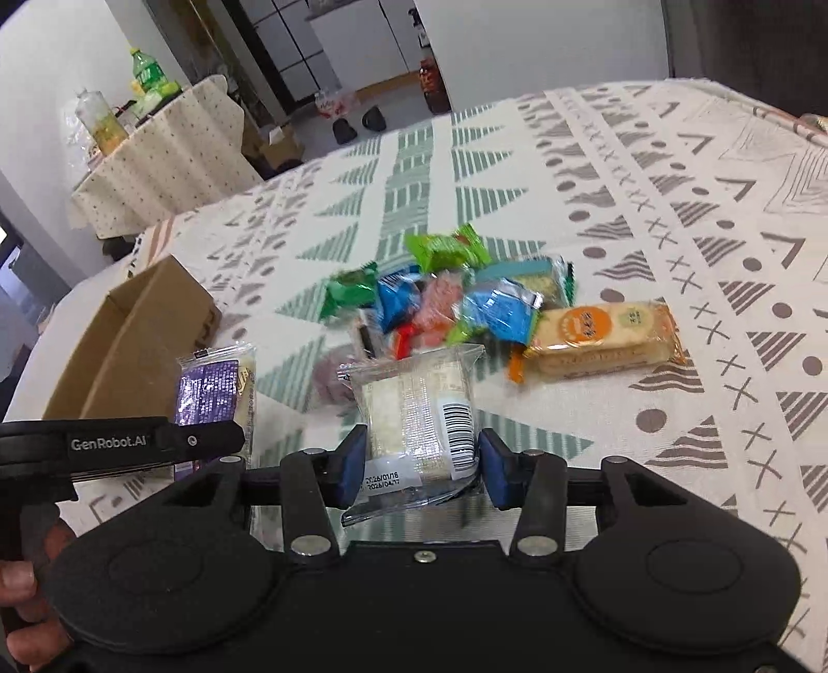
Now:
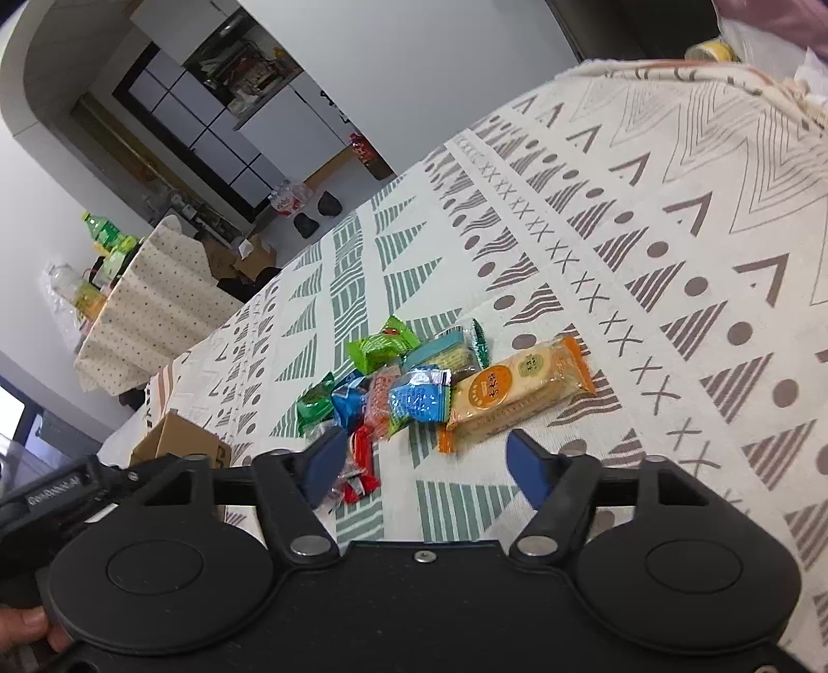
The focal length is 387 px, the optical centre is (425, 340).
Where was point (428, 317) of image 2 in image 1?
[504, 239]
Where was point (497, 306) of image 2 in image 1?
[586, 253]
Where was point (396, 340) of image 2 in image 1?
[468, 249]
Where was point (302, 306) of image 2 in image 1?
[346, 192]
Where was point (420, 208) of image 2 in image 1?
[508, 138]
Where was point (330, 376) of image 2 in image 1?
[373, 265]
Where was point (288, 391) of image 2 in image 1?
[310, 271]
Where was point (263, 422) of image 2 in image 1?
[270, 297]
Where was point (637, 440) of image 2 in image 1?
[715, 428]
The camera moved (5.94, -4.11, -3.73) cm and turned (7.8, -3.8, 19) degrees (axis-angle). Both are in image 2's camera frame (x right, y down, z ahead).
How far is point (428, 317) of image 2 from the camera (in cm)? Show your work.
Same point in image 1: (504, 239)
Lens distortion: small
With the camera's turn undone = (504, 239) rotated by (-7.8, 3.8, -19) degrees = (500, 268)
Parallax in x = 500 - 428 = 72 px
Pixels from centre = 500 - 425 = 75 px
Depth = (focal length * move right - pixels from centre * move ahead) / parallax = (387 * 5.94 - 75 * (-3.73)) / 72 = (2298.78 - (-279.75)) / 72 = 2578.53 / 72 = 35.8 cm
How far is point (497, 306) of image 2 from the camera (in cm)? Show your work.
Same point in image 1: (586, 253)
Lens distortion: too large to triangulate
Depth: about 30.7 cm
